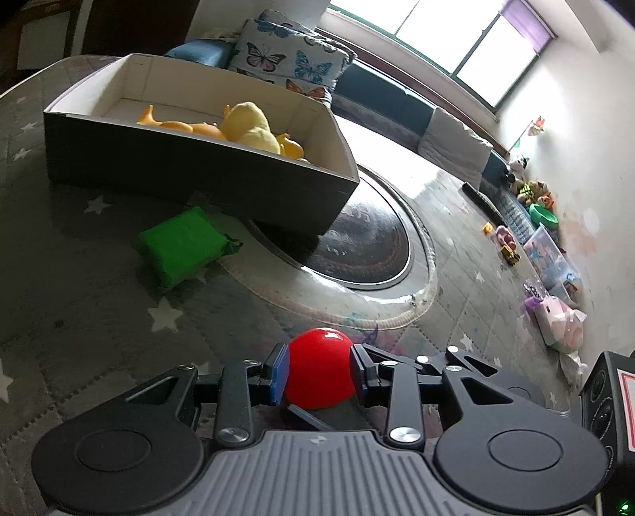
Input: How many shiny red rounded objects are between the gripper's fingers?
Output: There is one shiny red rounded object between the fingers.
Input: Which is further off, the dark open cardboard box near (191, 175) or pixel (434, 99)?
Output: The farther one is pixel (434, 99).
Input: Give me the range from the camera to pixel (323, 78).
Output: 134.7 cm, roughly.
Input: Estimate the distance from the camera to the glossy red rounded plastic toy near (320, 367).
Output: About 16.0 cm from the camera.
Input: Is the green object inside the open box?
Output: No, it's outside the box.
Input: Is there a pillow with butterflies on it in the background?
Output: Yes, there is.
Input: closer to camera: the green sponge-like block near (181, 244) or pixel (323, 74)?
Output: The green sponge-like block near (181, 244), by the look of it.
